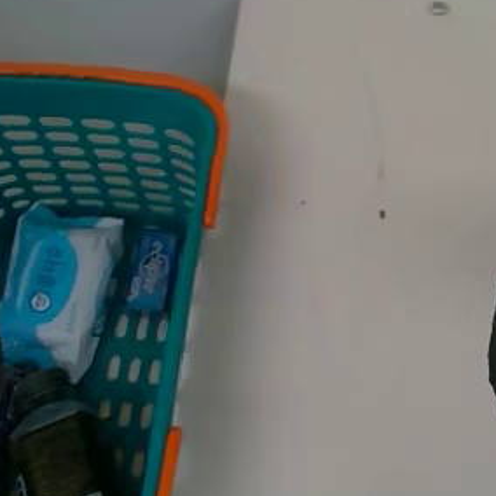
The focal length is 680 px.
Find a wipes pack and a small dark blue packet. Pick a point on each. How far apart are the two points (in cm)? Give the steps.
Wipes pack: pixel (51, 310), depth ≈ 56.2 cm
Small dark blue packet: pixel (156, 264), depth ≈ 60.6 cm
Offset in the image plane ≈ 8.6 cm
Depth offset = 60.6 - 56.2 = 4.4 cm
Distance = √(offset in the image plane² + depth offset²) = √(8.6² + 4.4²) = 9.7 cm
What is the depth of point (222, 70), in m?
0.703
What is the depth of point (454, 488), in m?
0.410
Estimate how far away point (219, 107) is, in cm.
46.7
